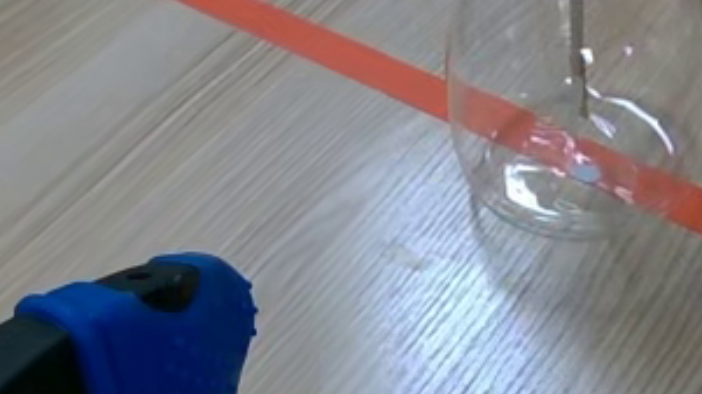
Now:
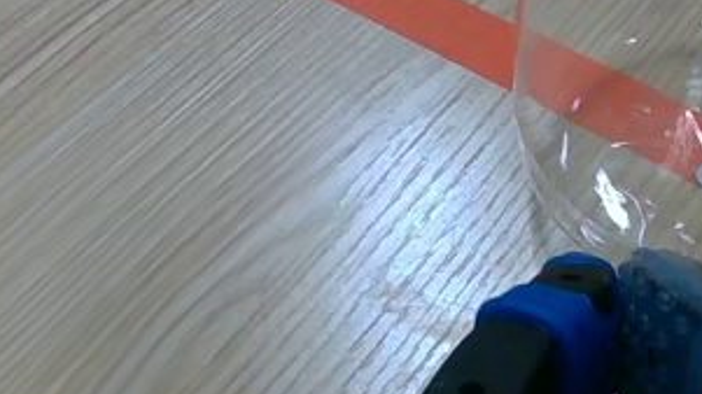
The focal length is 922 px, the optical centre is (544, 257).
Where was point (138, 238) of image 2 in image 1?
[236, 223]
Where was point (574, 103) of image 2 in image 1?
[494, 134]
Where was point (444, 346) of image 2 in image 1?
[416, 273]
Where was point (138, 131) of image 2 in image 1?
[231, 162]
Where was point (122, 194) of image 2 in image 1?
[224, 199]
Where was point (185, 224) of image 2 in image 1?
[263, 214]
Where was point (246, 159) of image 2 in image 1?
[297, 175]
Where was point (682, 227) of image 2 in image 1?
[560, 200]
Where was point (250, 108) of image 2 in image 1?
[299, 145]
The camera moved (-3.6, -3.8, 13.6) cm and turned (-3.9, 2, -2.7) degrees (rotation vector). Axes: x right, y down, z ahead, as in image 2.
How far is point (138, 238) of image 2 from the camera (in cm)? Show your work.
Match in image 1: (236, 223)
Lens distortion: small
Without the rotation = (236, 223) rotated by (3.9, -2, 2.7) degrees = (201, 144)
Parallax in y = 144 − 238 = -94 px
Pixels from centre = 144 − 257 = -113 px
Depth = (focal length × move down − pixels from centre × move ahead) ÷ parallax = (922 × (-3.8) − (-113) × 13.6) ÷ (-94) = (-3503.6 − (-1536.8)) ÷ (-94) = -1966.8 ÷ (-94) = 20.9 cm
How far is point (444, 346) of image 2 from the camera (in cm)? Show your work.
Match in image 1: (416, 273)
Lens distortion: small
Without the rotation = (416, 273) rotated by (3.9, -2, 2.7) degrees = (384, 203)
Parallax in y = 203 − 346 = -143 px
Pixels from centre = 203 − 257 = -54 px
Depth = (focal length × move down − pixels from centre × move ahead) ÷ parallax = (922 × (-3.8) − (-54) × 13.6) ÷ (-143) = (-3503.6 − (-734.4)) ÷ (-143) = -2769.2 ÷ (-143) = 19.4 cm
